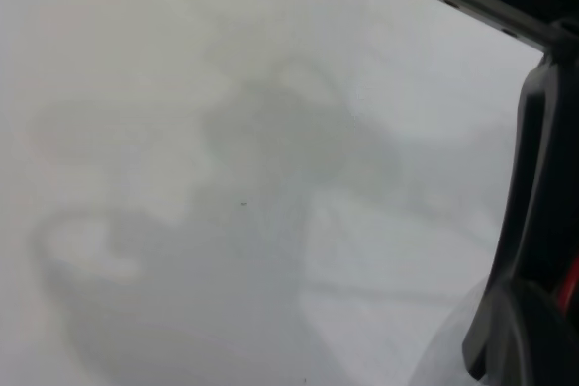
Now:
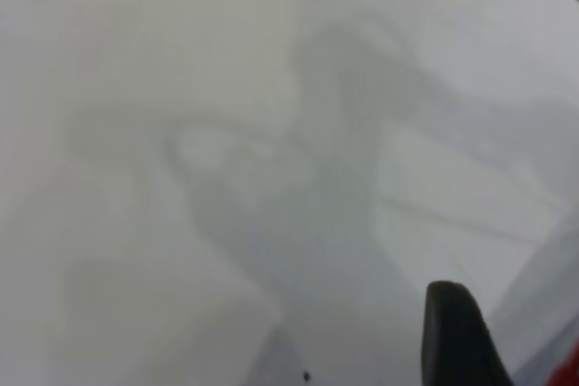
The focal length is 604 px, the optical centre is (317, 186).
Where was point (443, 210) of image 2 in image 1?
[384, 213]
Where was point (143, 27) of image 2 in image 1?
[45, 13]
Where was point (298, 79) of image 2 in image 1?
[226, 72]
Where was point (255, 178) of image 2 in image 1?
[172, 181]
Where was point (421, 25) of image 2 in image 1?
[365, 16]
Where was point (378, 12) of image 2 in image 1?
[318, 1]
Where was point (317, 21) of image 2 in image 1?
[249, 10]
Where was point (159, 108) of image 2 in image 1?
[60, 103]
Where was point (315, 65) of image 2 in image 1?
[245, 58]
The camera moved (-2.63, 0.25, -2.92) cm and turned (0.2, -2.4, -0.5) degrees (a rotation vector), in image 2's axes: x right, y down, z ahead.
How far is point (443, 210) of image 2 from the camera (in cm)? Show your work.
Match in image 1: (384, 213)
Lens distortion: small
Without the rotation = (384, 213) rotated by (-0.2, 2.4, 0.5) degrees = (410, 216)
Parallax in x = 410 - 443 = -33 px
Pixels from centre = 410 - 317 = 93 px
Depth = (focal length * move right - pixels from centre * move ahead) / parallax = (604 * (-2.63) - 93 * (-2.92)) / (-33) = (-1588.52 - (-271.56)) / (-33) = -1316.96 / (-33) = 39.9 cm
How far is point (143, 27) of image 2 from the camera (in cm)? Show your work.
Match in image 1: (45, 13)
Lens distortion: small
Without the rotation = (45, 13) rotated by (-0.2, 2.4, 0.5) degrees = (77, 16)
Parallax in x = 77 - 143 = -66 px
Pixels from centre = 77 - 317 = -240 px
Depth = (focal length * move right - pixels from centre * move ahead) / parallax = (604 * (-2.63) - (-240) * (-2.92)) / (-66) = (-1588.52 - 700.8) / (-66) = -2289.32 / (-66) = 34.7 cm
